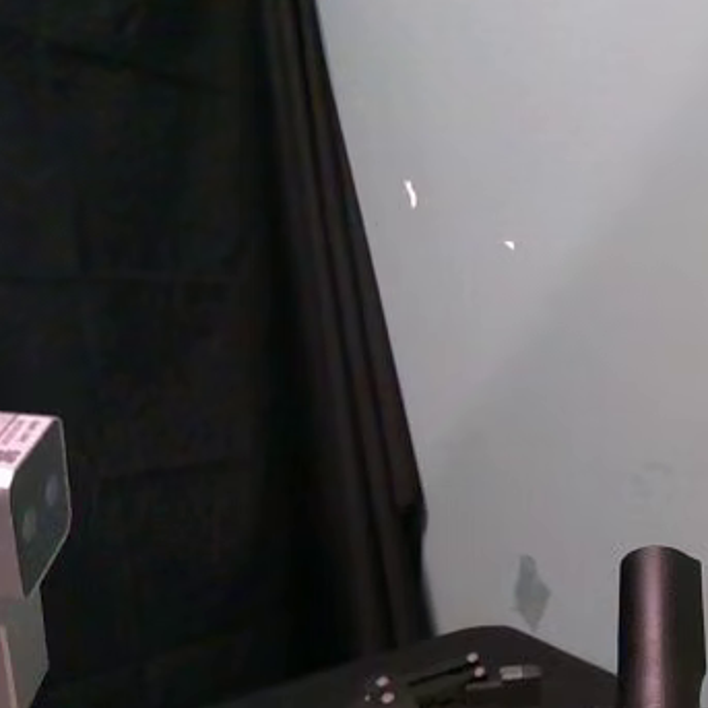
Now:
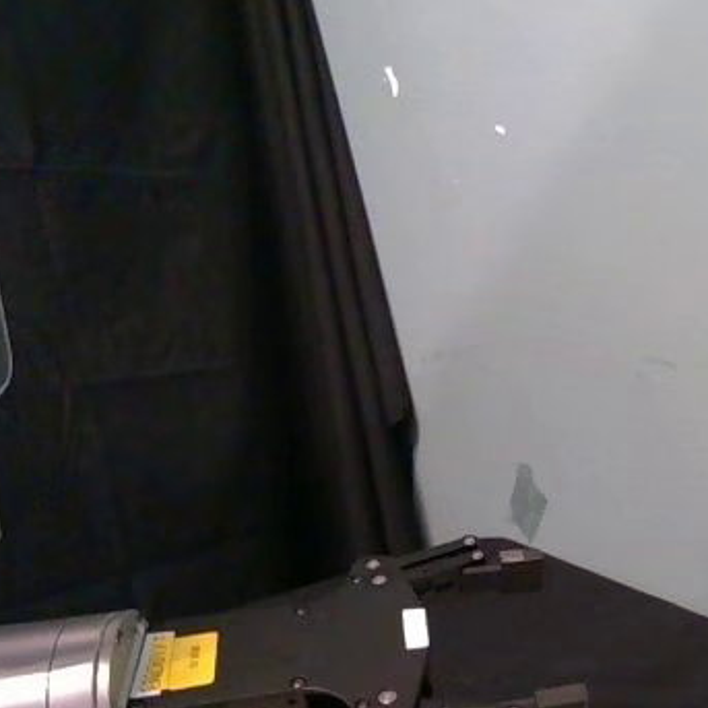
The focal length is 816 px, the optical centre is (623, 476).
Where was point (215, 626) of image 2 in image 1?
out of view
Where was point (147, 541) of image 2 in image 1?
[162, 627]
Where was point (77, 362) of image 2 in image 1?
[104, 455]
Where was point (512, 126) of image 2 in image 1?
[521, 243]
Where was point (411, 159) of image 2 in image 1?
[427, 267]
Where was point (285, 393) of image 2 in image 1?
[300, 482]
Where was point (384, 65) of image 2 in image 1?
[405, 178]
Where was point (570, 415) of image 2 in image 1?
[573, 513]
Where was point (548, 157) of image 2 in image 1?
[554, 274]
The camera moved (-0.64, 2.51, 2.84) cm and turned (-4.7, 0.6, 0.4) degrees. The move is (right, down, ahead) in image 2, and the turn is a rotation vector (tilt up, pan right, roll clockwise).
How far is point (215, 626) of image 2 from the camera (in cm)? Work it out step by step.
In image 1: out of view, so can't triangulate
Depth: about 29.1 cm
